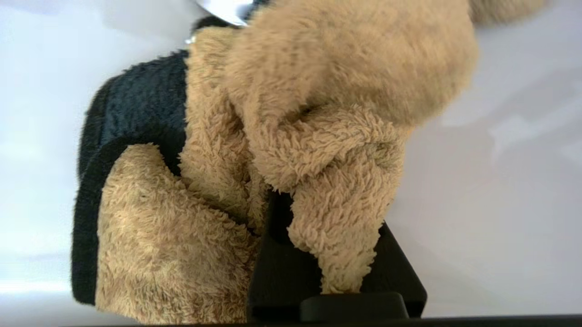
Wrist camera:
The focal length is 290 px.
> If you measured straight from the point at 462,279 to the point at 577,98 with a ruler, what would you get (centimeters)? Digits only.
8.4
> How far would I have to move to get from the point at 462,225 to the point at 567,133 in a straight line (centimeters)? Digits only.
5.3
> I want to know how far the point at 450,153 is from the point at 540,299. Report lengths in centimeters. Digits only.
7.9
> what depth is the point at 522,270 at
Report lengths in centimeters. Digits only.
12.5
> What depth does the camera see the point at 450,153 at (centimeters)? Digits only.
11.7
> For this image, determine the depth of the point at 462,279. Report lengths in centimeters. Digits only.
12.7
